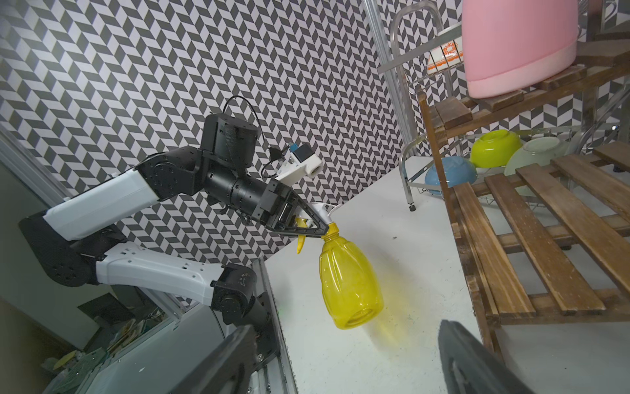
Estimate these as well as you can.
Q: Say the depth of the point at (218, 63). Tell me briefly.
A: 597 mm or so.
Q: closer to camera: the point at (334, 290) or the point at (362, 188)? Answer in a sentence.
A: The point at (334, 290) is in front.
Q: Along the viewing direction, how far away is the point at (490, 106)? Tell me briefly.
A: Roughly 200 mm.
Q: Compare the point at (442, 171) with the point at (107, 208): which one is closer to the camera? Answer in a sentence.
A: That would be the point at (442, 171).
